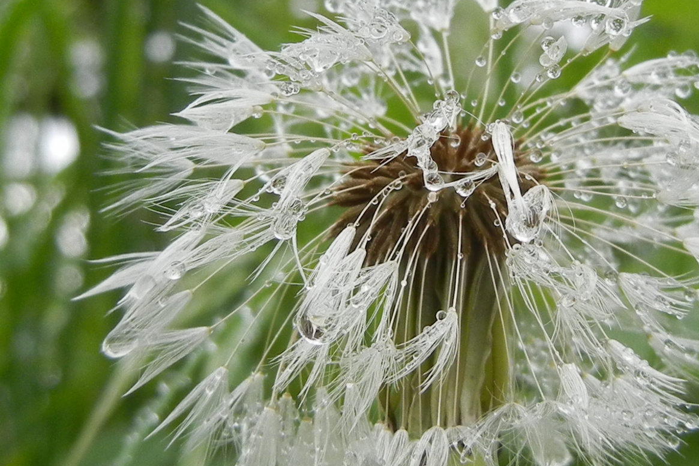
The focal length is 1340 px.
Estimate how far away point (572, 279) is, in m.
0.074
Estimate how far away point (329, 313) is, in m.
0.072
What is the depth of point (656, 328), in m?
0.079
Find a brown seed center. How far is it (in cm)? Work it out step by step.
Position in the image: (425, 211)
Edges: (333, 225), (539, 180)
Span in pixels = sqrt((539 - 333)**2 + (225 - 180)**2) = 211 px
Real span ~ 1.2 cm
Distance from the camera = focal length * real span / span in pixels = 1340 * 1.2 / 211 = 7.6 cm
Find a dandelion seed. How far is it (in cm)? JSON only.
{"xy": [439, 246], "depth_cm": 7.8}
